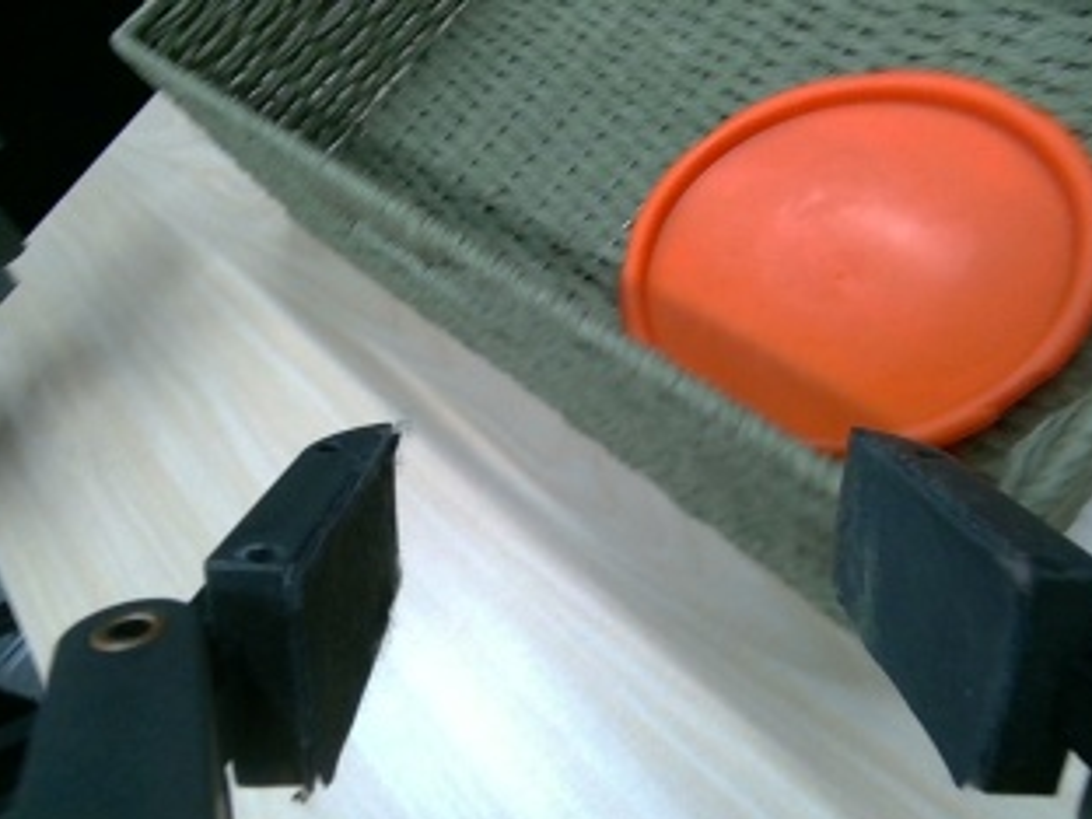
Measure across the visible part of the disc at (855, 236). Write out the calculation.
True size ≈ 14.4 cm
Edges: (702, 142), (1062, 365)
Size in pixels = √((1062 − 702)² + (365 − 142)²) = 423 px
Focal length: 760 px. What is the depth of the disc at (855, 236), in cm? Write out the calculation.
Distance from the camera = focal length × true size ÷ size in pixels = 760 × 14.4 ÷ 423 = 25.9 cm
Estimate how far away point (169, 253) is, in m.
0.465
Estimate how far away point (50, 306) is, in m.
0.500
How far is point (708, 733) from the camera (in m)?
0.231
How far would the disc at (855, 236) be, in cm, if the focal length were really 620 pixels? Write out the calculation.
Distance from the camera = focal length × true size ÷ size in pixels = 620 × 14.4 ÷ 423 = 21.1 cm
